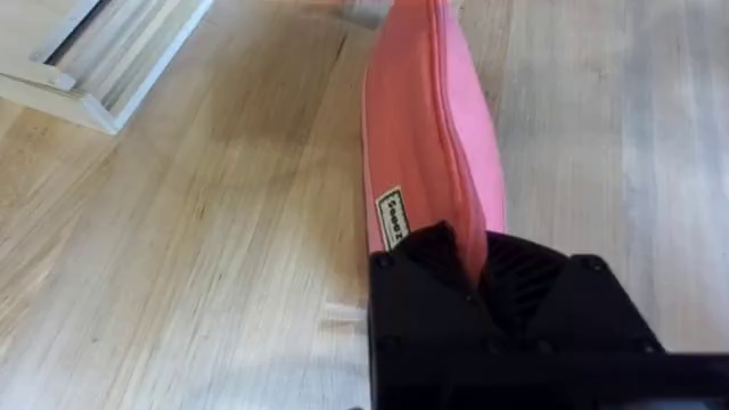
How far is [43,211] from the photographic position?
0.968ft

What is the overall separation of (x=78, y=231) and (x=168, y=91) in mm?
126

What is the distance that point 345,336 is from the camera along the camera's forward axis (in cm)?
25.8

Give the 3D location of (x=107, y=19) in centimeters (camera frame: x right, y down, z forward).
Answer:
(-18.8, -14.0, 30.7)

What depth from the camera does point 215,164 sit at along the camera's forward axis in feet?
1.008

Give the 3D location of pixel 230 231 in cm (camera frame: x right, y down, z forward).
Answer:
(-9.0, 1.5, 28.6)

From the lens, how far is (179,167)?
306 mm

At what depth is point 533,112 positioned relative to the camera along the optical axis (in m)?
0.320

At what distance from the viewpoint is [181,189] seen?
0.983 feet

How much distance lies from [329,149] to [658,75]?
0.884ft

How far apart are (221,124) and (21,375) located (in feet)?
0.673

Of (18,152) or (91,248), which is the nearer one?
(91,248)

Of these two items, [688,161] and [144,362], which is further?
[688,161]

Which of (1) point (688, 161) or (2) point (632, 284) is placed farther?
(1) point (688, 161)

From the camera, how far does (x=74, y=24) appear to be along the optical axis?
0.954 ft

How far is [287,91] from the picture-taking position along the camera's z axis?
1.088 ft

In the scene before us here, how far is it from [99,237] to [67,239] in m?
0.022

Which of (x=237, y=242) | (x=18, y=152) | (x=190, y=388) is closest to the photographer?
(x=190, y=388)

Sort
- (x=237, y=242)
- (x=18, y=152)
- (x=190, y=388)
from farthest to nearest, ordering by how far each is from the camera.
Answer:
1. (x=18, y=152)
2. (x=237, y=242)
3. (x=190, y=388)

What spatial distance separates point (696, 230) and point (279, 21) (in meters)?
0.356

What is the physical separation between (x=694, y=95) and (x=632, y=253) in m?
0.151

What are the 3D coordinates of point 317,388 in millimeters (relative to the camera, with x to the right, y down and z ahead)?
(-26, 107, 247)

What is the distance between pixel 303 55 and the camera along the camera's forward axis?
1.135 ft
